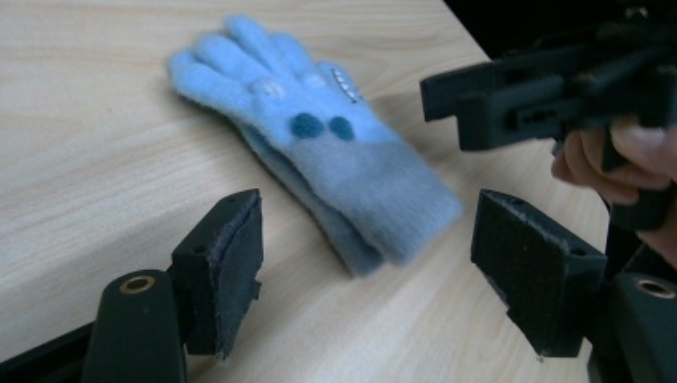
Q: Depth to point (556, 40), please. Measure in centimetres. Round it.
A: around 19 cm
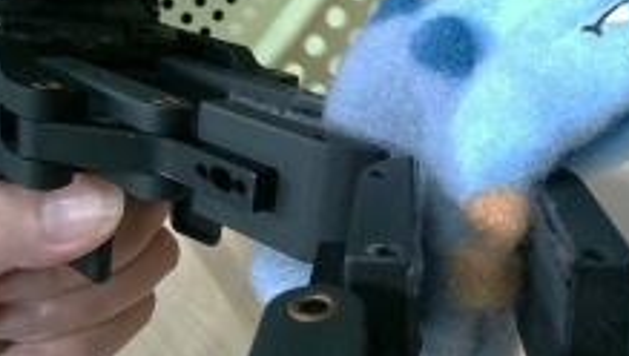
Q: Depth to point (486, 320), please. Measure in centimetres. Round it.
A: around 9 cm
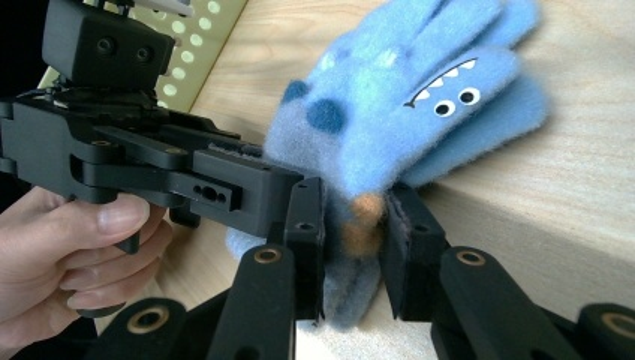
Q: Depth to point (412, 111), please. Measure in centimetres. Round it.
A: around 9 cm
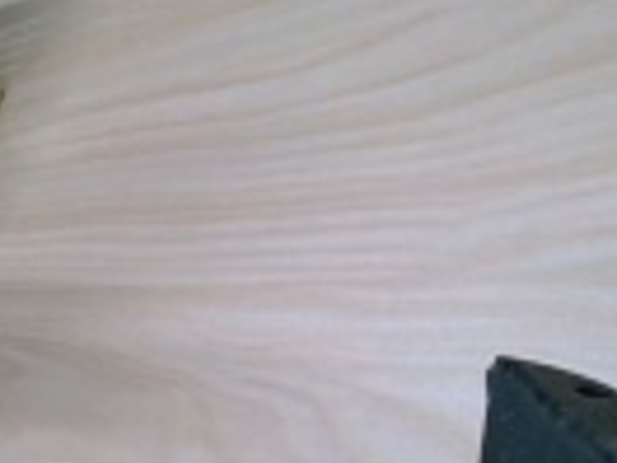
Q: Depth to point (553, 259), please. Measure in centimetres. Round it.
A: around 23 cm
